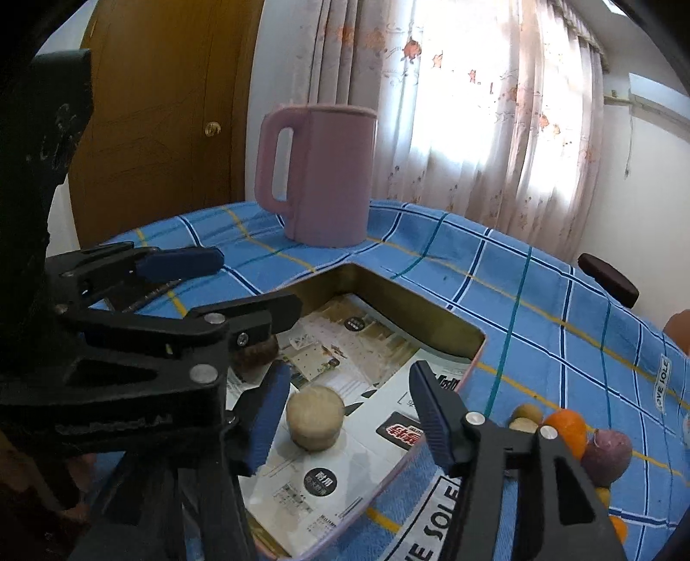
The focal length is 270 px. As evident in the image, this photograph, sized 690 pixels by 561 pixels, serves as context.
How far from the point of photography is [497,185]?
112.3 cm

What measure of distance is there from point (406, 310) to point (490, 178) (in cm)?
128.8

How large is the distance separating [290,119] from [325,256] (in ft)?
0.659

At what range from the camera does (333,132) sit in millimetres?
311

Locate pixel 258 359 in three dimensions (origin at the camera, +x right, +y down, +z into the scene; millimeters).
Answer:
(-62, 43, 175)

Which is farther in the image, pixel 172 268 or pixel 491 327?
pixel 491 327

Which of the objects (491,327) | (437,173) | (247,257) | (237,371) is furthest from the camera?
(437,173)

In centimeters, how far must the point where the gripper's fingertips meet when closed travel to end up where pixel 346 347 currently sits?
9.3

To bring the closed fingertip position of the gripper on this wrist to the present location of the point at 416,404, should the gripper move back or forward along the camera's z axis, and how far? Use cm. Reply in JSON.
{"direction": "back", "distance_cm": 2.5}

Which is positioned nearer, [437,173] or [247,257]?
[247,257]

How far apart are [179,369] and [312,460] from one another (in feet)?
0.387

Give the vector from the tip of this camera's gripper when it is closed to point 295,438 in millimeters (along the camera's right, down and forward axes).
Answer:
(-32, 47, 9)

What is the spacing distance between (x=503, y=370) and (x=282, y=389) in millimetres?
205

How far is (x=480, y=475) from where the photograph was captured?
0.050m

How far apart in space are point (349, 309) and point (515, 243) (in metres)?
0.294

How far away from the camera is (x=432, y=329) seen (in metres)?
0.219

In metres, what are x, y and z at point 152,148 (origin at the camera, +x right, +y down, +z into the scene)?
(-0.694, -0.528, 0.638)

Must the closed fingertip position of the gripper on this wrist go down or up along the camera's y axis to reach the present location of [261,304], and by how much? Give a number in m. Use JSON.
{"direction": "up", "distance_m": 0.033}

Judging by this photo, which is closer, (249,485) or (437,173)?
(249,485)

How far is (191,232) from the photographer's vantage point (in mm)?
354

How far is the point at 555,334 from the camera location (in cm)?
25.9

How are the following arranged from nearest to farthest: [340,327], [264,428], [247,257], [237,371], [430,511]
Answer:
[264,428] → [430,511] → [237,371] → [340,327] → [247,257]

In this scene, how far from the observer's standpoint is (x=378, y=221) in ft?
1.529

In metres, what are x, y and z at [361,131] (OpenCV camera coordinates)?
(0.019, -0.232, 0.320)

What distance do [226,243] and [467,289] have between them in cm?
35.5

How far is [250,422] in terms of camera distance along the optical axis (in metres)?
0.074

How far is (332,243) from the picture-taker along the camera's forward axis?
15.61 inches
